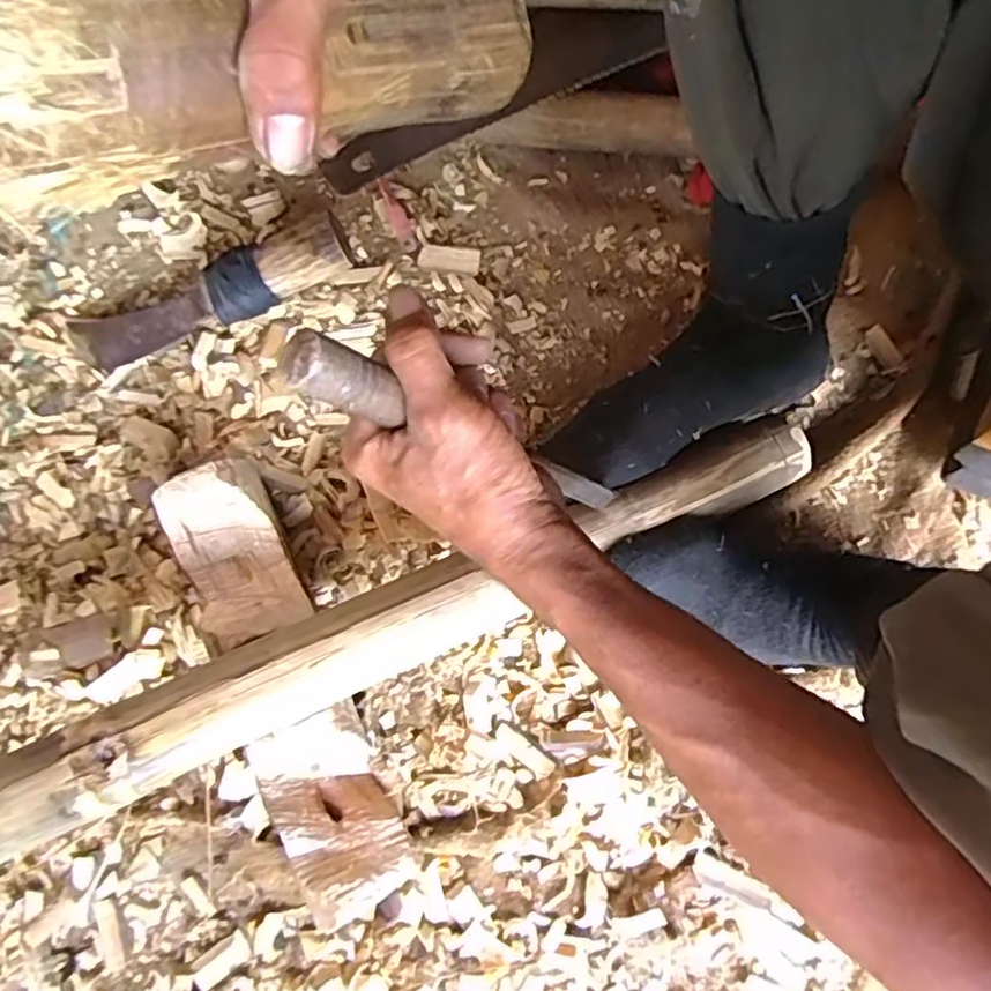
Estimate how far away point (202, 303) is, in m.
0.51
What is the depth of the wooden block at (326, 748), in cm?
46.7
